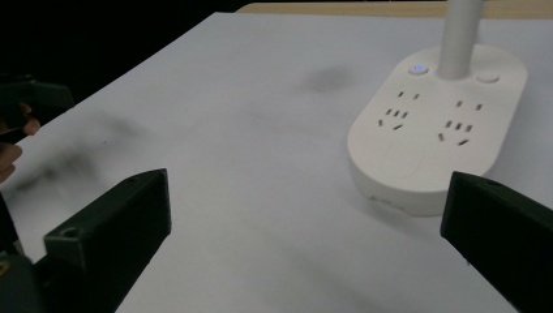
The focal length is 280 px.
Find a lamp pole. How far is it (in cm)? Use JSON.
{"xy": [459, 35], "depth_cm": 20.4}
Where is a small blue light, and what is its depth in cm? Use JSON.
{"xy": [416, 67], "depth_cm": 25.1}
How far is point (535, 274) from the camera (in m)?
0.065
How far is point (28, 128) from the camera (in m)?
0.313
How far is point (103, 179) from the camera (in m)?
0.330
